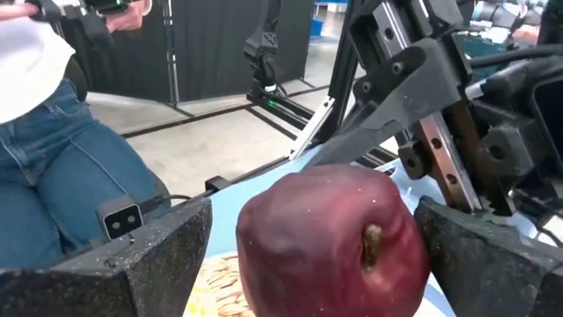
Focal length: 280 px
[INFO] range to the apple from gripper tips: 3.3 centimetres
